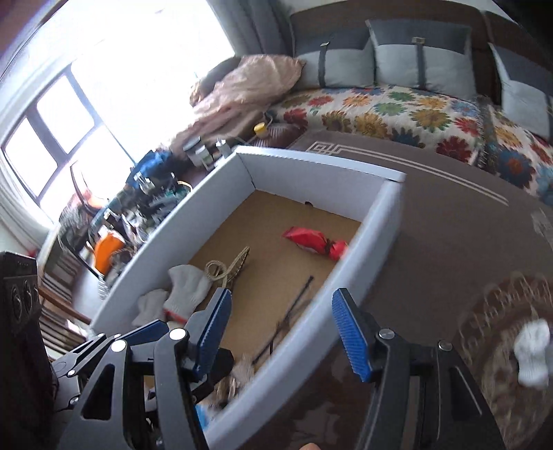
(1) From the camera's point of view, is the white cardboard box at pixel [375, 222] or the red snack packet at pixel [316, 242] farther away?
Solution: Looks like the red snack packet.
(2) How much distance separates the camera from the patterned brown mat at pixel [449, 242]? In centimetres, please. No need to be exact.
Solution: It's roughly 23 cm from the lens.
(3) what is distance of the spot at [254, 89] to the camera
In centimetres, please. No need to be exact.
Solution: Around 90 cm.
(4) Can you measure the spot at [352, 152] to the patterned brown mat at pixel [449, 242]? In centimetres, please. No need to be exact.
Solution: Best guess: 28 cm.
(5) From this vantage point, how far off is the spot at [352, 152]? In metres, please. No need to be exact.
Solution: It's 0.42 m away.
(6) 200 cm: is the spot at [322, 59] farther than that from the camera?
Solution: no
